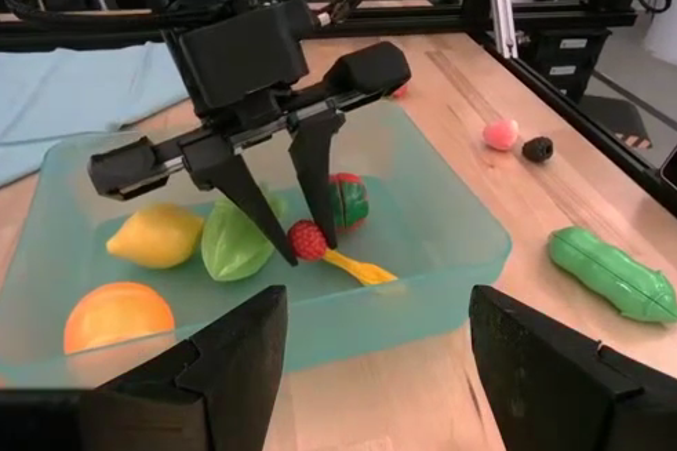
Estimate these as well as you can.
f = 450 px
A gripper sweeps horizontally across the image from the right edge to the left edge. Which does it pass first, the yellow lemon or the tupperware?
the tupperware

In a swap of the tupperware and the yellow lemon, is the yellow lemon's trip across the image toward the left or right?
right

